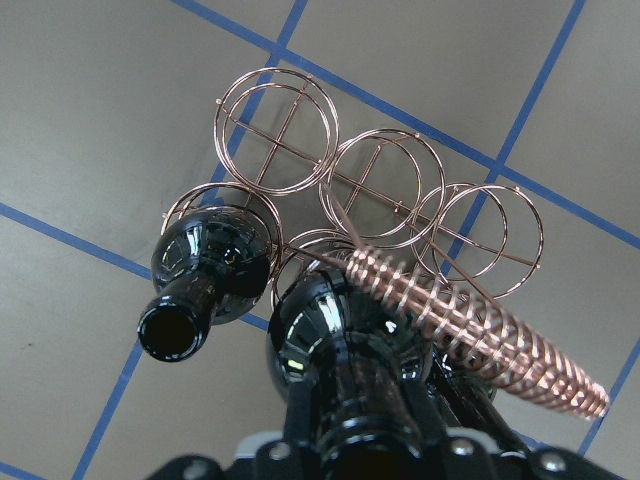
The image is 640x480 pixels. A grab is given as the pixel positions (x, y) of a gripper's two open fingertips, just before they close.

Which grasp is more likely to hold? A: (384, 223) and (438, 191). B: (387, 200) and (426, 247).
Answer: B

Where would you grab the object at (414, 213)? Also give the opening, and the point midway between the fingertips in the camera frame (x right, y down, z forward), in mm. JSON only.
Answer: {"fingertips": [[387, 245], [434, 173]], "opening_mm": 77, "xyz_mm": [78, -25, 424]}

